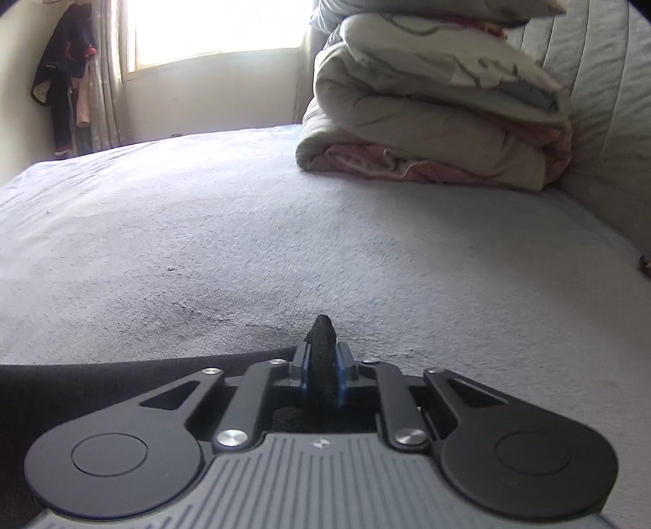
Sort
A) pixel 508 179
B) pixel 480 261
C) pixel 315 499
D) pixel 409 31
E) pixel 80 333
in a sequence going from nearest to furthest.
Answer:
pixel 315 499 < pixel 80 333 < pixel 480 261 < pixel 409 31 < pixel 508 179

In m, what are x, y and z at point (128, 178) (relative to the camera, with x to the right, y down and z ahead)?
(-0.408, -0.206, 0.521)

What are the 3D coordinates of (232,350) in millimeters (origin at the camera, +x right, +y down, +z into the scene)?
(-53, 44, 171)

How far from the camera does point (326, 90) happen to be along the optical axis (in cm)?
38.9

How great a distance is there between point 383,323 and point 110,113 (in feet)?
7.870

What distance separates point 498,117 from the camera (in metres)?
0.393

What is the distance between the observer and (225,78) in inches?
66.78

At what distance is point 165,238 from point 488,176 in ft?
1.615

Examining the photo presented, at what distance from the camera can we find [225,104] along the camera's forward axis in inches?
70.81

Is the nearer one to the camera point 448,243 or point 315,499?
point 315,499

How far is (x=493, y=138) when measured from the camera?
0.412 m

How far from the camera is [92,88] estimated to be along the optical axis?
4.435 ft

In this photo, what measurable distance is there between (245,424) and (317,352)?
79mm

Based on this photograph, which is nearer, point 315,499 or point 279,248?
point 315,499

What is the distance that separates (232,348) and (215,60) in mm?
2217

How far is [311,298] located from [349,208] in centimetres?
16.9

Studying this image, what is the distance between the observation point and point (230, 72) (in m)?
1.676

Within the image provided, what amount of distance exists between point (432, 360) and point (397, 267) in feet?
0.322

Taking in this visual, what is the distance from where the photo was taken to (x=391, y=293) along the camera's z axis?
0.711 ft

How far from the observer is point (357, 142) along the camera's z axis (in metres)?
0.451

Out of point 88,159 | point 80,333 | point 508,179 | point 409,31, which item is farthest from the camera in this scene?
point 88,159

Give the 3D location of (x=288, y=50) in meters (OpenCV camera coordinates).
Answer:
(-0.225, -1.541, 1.640)

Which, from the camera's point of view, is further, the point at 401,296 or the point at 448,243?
the point at 448,243
